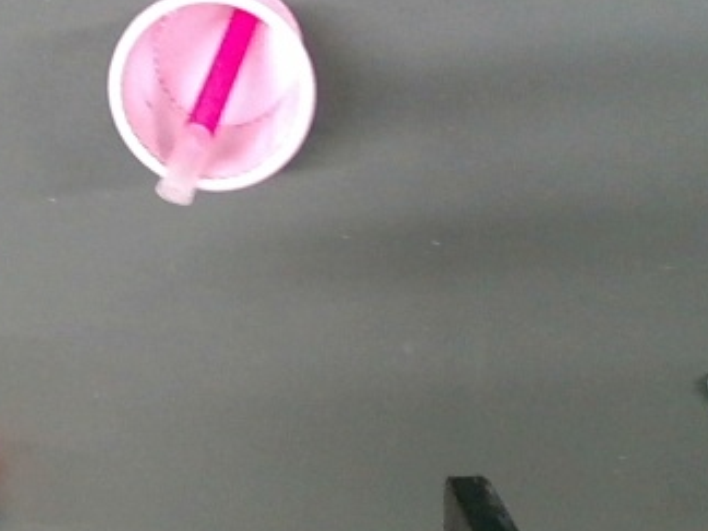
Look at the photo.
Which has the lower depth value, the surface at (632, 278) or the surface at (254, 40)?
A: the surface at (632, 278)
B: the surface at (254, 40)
B
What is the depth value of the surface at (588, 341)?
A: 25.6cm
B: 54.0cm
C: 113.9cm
B
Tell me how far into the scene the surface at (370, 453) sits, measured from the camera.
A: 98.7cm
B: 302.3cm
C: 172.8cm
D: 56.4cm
D
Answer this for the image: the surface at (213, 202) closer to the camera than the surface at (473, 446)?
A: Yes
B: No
A
